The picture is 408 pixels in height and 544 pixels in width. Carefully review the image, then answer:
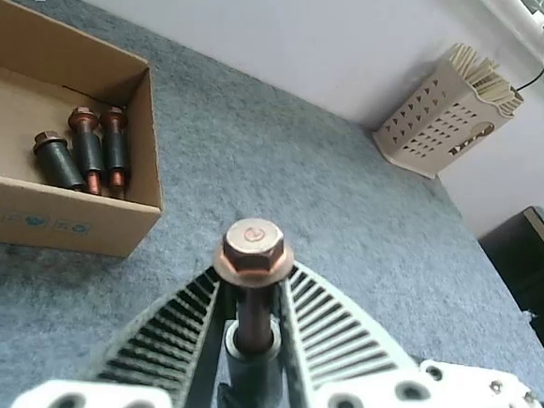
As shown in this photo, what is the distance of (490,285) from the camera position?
644 millimetres

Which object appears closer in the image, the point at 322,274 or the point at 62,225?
the point at 62,225

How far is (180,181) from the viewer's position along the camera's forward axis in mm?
344

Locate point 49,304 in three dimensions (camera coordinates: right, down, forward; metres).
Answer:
(-0.118, 0.053, 0.223)

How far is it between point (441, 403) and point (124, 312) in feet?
0.690

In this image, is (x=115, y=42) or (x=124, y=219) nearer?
(x=124, y=219)

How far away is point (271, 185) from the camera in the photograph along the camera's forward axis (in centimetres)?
42.2

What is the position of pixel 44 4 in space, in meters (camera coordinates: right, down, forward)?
(-0.204, -0.180, 0.377)

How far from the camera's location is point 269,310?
0.117 m

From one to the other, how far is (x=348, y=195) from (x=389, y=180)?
14.5 cm

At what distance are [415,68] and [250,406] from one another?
2.054 ft

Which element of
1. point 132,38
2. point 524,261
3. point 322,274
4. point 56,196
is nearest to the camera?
point 56,196

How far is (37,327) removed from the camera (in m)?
0.213

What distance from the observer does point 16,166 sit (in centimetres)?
25.9

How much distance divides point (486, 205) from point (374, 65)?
0.755 metres

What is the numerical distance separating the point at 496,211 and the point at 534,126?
0.382 m

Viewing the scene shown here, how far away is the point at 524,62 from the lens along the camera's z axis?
717 millimetres

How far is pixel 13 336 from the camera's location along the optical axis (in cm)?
20.4

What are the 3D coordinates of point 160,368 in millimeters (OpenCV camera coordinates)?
(-22, 33, 85)

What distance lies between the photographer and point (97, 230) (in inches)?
9.21

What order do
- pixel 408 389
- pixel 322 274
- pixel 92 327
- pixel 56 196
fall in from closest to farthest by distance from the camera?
pixel 408 389 → pixel 56 196 → pixel 92 327 → pixel 322 274

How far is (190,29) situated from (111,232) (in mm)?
325

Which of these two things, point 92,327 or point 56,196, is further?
point 92,327
